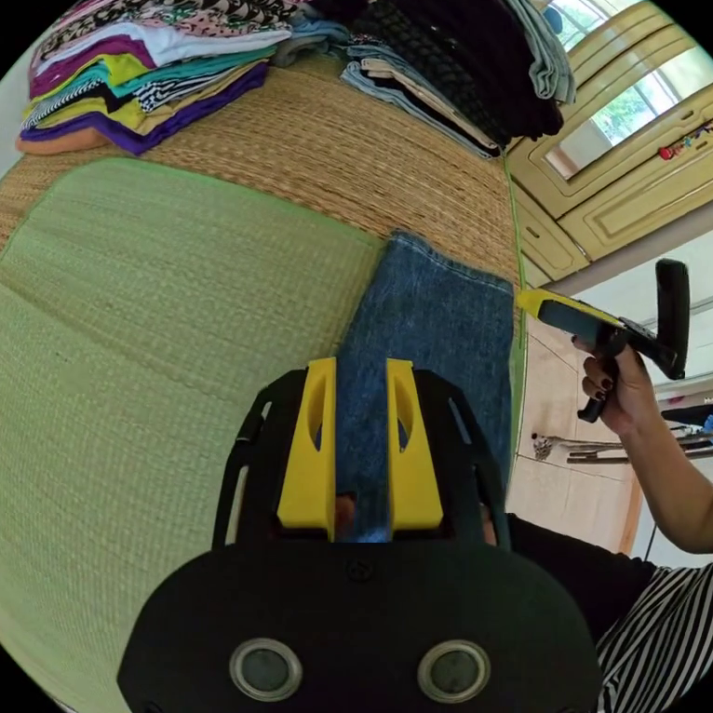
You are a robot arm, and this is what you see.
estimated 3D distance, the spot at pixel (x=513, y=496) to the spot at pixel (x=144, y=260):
210.1 cm.
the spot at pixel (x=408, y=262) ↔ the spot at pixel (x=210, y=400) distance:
34.2 cm.
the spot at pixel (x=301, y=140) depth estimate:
42.9 cm.
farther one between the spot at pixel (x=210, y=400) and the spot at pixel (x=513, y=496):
The spot at pixel (x=513, y=496).
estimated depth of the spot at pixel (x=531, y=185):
115.8 cm.
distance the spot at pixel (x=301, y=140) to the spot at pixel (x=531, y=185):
146.7 cm.
